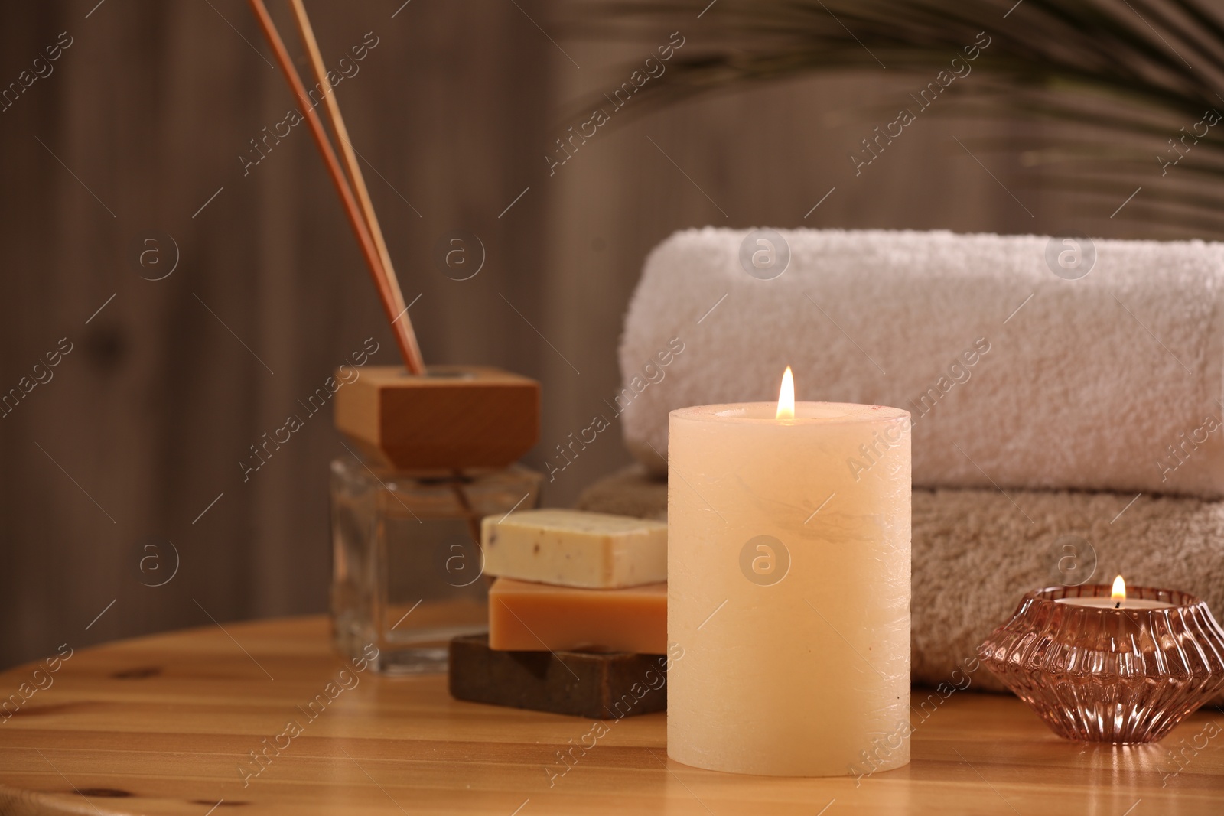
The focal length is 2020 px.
The z-distance from the camera to the white speckled soap bar near (575, 550) is 63 centimeters.
The z-distance from the camera to pixel (1150, 370) is 64 centimeters.
The range from the camera to the wooden diffuser cap is 68 centimeters.
Looking through the camera, the white pillar candle is about 56 centimeters away.
Seen from the camera, the glass diffuser bottle lies at a depth of 69 centimeters.
From the stack of soap bar near (571, 616) to pixel (1150, 370) it is 20 centimeters.
